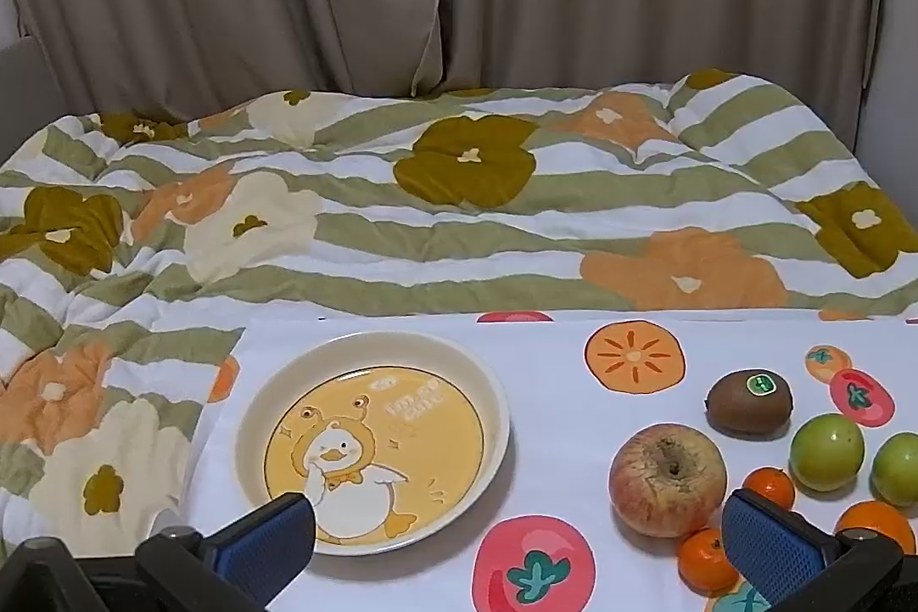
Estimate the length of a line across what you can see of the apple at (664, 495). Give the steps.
True size: about 7.1 cm
Edge pixels: (655, 538), (680, 425)
Apparent size = sqrt((680 - 655)^2 + (538 - 425)^2) = 116 px
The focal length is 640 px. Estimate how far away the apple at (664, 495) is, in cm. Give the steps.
Depth = focal length * true size / apparent size = 640 * 7.1 / 116 = 39.2 cm
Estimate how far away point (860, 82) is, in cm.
130.5
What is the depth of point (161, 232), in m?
0.993
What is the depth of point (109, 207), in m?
1.030
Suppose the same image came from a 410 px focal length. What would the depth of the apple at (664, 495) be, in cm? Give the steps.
Depth = focal length * true size / apparent size = 410 * 7.1 / 116 = 25.1 cm
